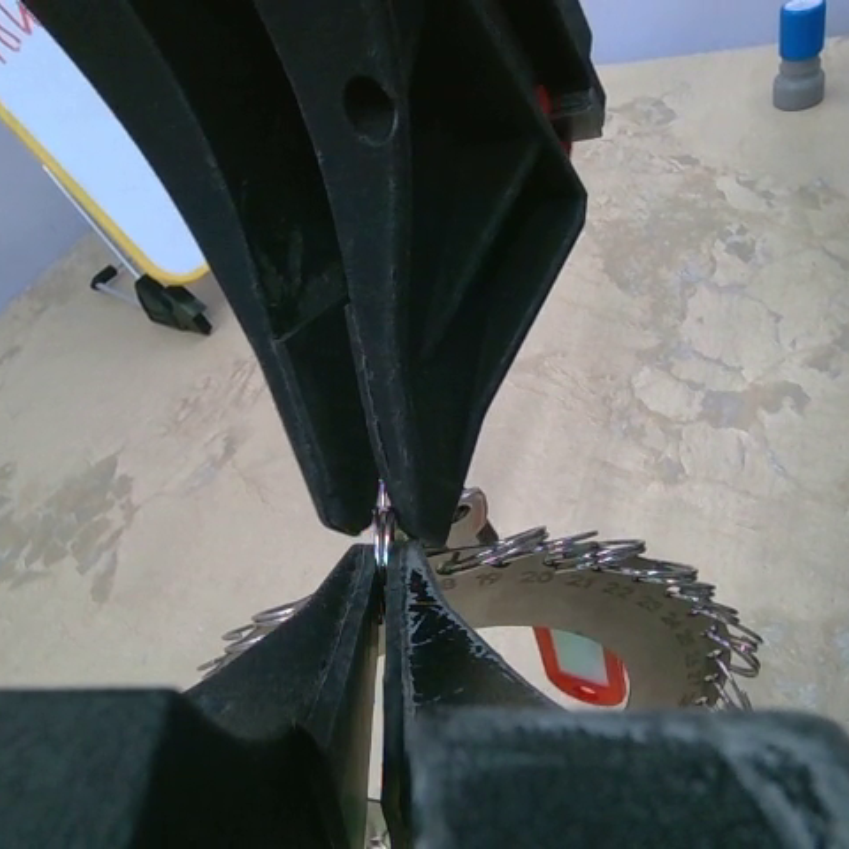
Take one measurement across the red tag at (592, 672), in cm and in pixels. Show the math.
Physical span ≈ 2.3 cm
Edges: (542, 657), (627, 683)
Span in pixels = √((627 - 542)² + (683 - 657)²) = 89 px
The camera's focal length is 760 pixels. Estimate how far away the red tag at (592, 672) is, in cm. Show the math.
Depth = focal length × physical span / span in pixels = 760 × 2.3 / 89 = 19.6 cm
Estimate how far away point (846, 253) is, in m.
0.405
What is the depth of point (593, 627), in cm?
17.8
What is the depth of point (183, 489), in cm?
43.1
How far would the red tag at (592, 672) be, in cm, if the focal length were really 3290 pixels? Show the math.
Depth = focal length × physical span / span in pixels = 3290 × 2.3 / 89 = 85.0 cm
